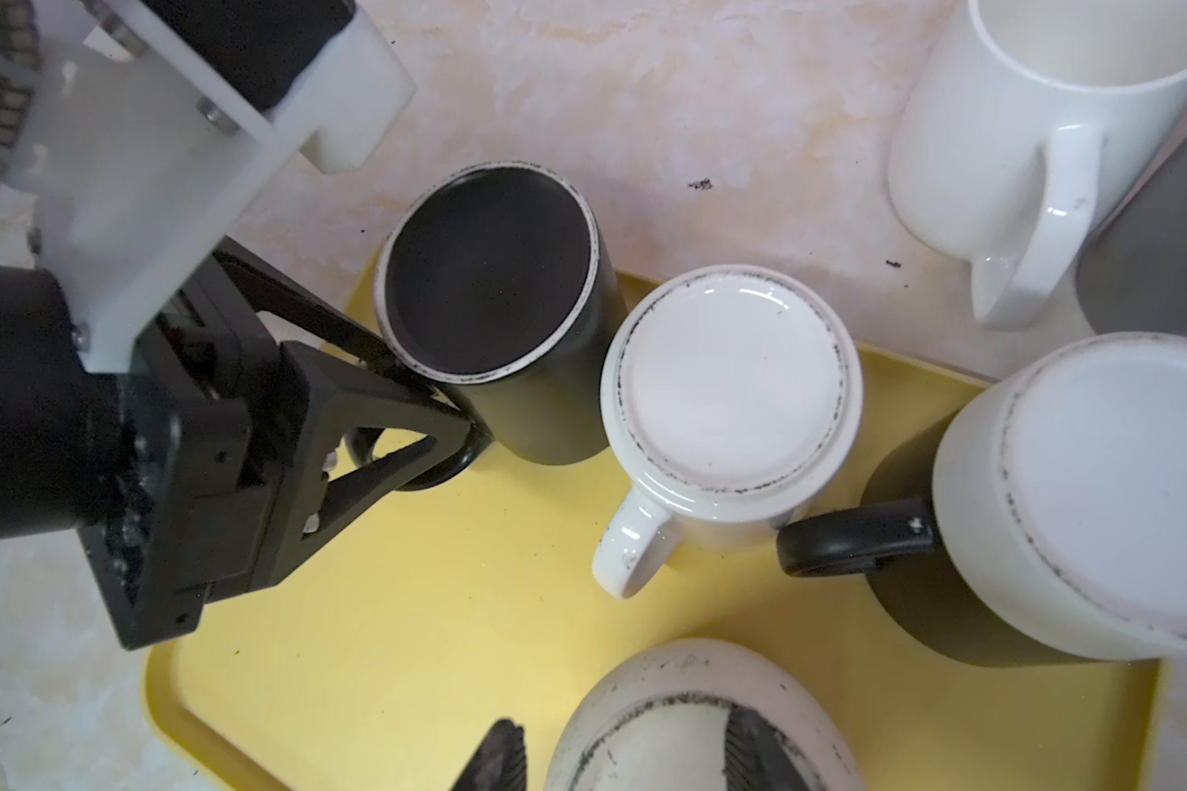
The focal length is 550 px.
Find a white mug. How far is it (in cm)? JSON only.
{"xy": [1131, 28], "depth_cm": 21.1}
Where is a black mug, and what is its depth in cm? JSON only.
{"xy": [495, 289], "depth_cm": 18.1}
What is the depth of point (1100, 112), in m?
0.18
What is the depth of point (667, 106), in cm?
31.4
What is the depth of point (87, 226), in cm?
11.5
